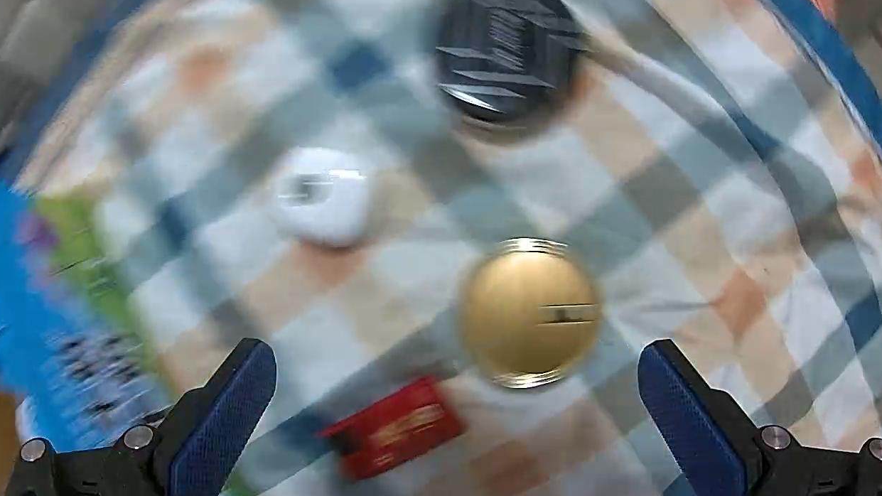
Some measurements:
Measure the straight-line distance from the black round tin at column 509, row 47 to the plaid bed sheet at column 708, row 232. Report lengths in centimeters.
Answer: About 13.3 cm apart.
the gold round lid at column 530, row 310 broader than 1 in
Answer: yes
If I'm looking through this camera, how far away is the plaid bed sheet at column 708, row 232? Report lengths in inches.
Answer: Roughly 7.5 in from the viewpoint.
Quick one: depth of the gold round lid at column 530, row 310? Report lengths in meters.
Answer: 0.188 m.
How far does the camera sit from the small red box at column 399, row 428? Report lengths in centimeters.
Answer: It's 20.2 cm away.
